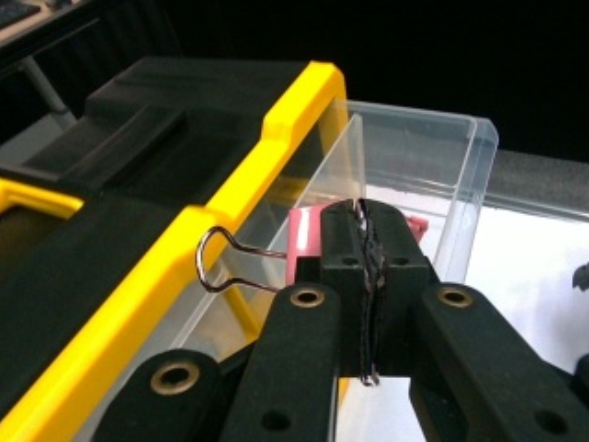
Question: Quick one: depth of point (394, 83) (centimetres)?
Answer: The camera is separated from point (394, 83) by 131.5 centimetres.

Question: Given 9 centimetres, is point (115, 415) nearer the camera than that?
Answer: yes

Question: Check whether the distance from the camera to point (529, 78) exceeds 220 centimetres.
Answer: no

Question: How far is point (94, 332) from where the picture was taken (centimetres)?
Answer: In this image, the depth of point (94, 332) is roughly 13.3 centimetres.

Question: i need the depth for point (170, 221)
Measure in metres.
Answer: The depth of point (170, 221) is 0.163 metres.

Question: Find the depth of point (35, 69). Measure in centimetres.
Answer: Relative to the camera, point (35, 69) sits at a depth of 140.3 centimetres.

